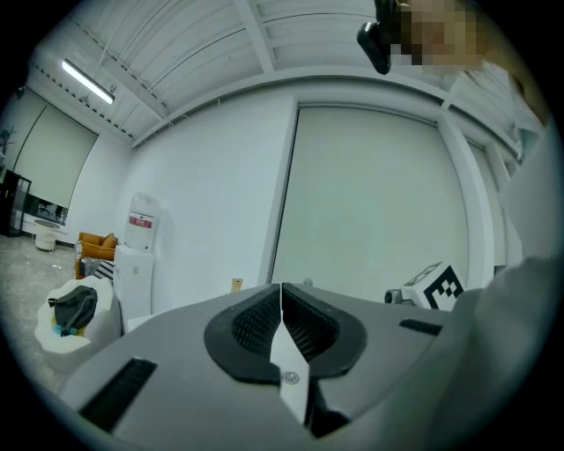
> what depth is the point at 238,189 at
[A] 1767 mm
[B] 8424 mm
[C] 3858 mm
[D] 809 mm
D
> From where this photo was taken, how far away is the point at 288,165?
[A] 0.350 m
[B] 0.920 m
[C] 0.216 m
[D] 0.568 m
B
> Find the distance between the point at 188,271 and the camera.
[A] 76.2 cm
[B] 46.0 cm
A
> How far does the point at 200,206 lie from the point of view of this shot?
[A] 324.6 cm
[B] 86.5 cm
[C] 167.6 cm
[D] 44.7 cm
B
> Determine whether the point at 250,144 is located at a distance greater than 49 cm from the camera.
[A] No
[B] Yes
B
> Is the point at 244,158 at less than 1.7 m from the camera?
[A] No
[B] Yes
B
